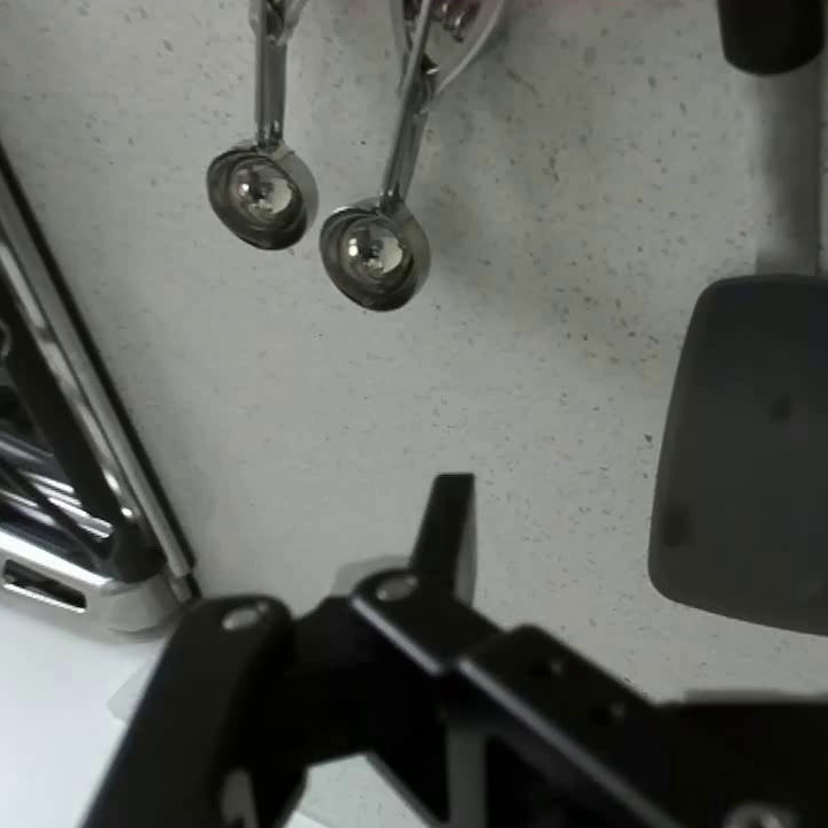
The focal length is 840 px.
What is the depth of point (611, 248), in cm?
30.5
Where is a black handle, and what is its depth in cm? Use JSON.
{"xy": [765, 53], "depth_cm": 23.0}
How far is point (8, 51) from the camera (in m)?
0.38
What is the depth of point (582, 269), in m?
0.32
